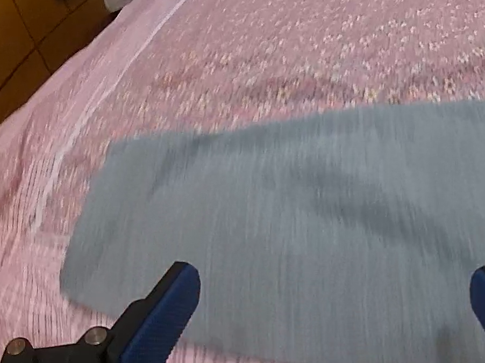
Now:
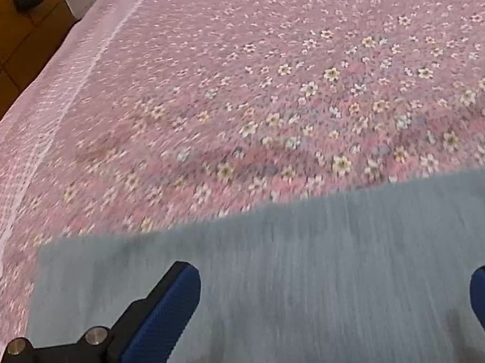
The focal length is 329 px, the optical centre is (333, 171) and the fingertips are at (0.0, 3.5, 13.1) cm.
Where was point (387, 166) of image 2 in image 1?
[403, 97]
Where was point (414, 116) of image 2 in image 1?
[423, 66]
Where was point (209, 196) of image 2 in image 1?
[269, 111]
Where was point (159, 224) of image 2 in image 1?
[225, 128]
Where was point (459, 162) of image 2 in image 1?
[456, 100]
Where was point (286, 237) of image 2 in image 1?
[328, 134]
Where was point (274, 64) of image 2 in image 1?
[320, 35]
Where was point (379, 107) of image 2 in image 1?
[398, 62]
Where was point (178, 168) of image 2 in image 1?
[246, 90]
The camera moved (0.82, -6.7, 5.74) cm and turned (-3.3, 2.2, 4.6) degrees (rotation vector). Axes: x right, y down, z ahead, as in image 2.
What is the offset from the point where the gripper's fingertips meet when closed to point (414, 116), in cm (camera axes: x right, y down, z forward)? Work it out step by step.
In image 1: (423, 66)
Lens distortion: too large to triangulate
Depth by eye ≈ 17.9 cm
Right of the camera = (x - centre x) * depth / focal length = (414 - 333) * 17.9 / 329 = 4.4 cm
Down from the camera = (y - centre y) * depth / focal length = (116 - 171) * 17.9 / 329 = -3.0 cm
Offset = (right, down, depth) - fingertips = (4.4, -3.0, 17.9) - (0.0, 3.5, 13.1) = (4.4, -6.5, 4.8) cm
Is that point where the fingertips would close? no
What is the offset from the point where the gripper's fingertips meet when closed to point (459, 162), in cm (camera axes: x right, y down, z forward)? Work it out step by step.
In image 1: (456, 100)
Lens distortion: too large to triangulate
Depth by eye ≈ 15.8 cm
Right of the camera ≈ 6.4 cm
Down from the camera ≈ -0.4 cm
Offset = (right, down, depth) - fingertips = (6.4, -0.4, 15.8) - (0.0, 3.5, 13.1) = (6.4, -3.9, 2.7) cm
Is that point where the fingertips would close? no
